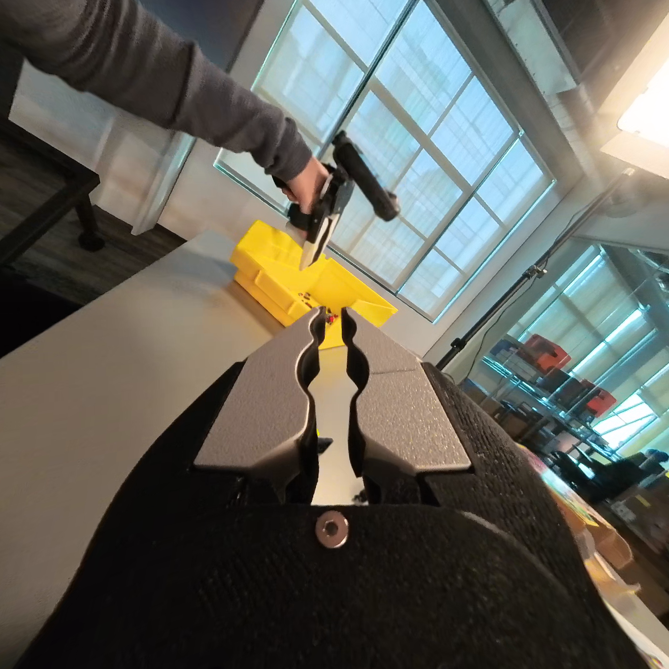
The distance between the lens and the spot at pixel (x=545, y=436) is 4.19 metres.
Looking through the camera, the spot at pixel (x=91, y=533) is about 0.11 metres away.
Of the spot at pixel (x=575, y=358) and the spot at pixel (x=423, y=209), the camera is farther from the spot at pixel (x=575, y=358).
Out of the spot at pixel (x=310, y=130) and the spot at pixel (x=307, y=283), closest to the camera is the spot at pixel (x=307, y=283).
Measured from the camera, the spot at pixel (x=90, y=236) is 1.55 metres away.
